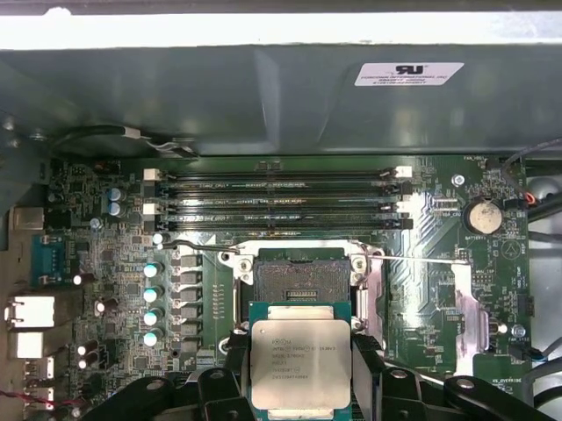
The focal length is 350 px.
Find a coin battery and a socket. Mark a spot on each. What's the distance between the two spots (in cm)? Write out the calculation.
Coin battery: pixel (481, 216), depth ≈ 21.3 cm
Socket: pixel (303, 281), depth ≈ 21.4 cm
Difference across the image ≈ 11.7 cm
Depth difference = 21.4 - 21.3 = 0.1 cm
Total distance = √(difference across the image² + depth difference²) = √(11.7² + 0.1²) = 11.7 cm
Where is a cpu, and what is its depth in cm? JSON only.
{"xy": [300, 364], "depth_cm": 14.9}
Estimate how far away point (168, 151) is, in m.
0.212
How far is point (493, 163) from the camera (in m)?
0.220
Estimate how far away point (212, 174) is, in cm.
21.9
